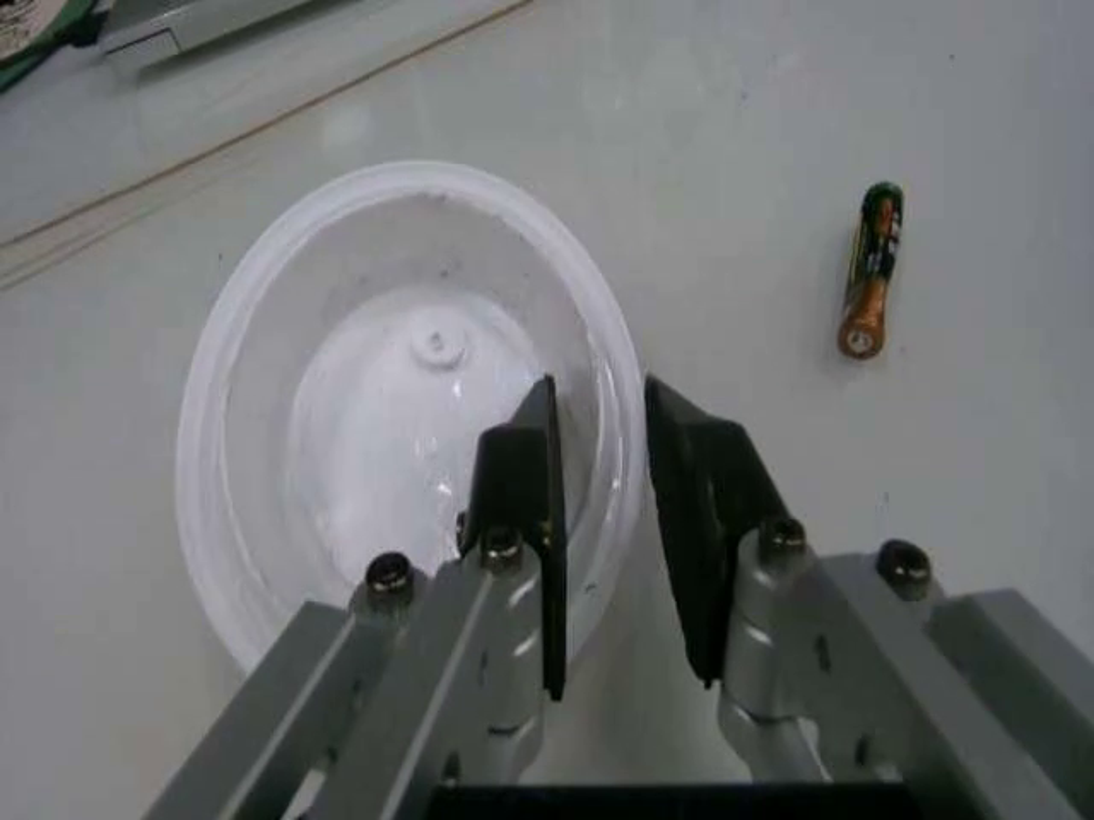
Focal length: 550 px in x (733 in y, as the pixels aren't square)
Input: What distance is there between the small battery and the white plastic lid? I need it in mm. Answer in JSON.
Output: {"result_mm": 136}
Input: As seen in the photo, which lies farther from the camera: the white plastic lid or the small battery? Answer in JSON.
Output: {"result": "white plastic lid"}
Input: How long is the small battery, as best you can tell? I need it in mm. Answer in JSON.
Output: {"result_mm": 41}
